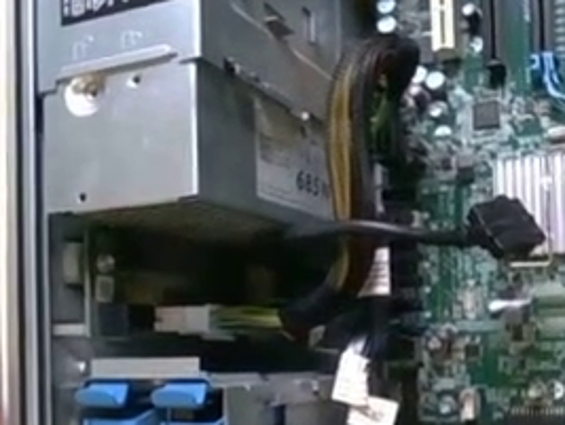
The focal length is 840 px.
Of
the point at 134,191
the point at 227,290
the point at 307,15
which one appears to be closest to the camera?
the point at 134,191

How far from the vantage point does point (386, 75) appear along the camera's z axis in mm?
331

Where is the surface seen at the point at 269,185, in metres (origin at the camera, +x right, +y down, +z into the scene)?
(-0.005, -0.009, 0.310)

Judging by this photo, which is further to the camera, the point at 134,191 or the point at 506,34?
the point at 506,34

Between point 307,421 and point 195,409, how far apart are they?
65 mm

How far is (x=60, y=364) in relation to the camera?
297 mm

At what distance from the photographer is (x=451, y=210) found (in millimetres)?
377

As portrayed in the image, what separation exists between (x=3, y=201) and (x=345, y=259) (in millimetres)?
299

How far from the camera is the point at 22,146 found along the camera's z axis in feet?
0.963

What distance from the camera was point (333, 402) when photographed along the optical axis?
0.336 metres

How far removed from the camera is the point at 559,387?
1.136 ft

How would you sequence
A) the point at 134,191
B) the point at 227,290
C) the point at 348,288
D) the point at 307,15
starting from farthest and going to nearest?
the point at 227,290
the point at 307,15
the point at 348,288
the point at 134,191

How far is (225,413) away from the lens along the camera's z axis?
0.852ft

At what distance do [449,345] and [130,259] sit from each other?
14.7 cm

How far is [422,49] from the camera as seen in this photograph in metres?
0.390

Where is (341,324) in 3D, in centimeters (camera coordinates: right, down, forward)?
(2.5, 4.8, 35.6)

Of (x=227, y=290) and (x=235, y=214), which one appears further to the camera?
(x=227, y=290)

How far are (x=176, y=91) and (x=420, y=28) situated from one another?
0.527 ft

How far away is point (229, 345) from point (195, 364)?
0.110 metres

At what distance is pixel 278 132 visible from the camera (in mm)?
320

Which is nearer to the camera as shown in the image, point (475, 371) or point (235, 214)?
point (235, 214)

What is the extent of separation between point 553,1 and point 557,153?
0.065 meters

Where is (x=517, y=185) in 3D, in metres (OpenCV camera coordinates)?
(0.099, -0.011, 0.359)
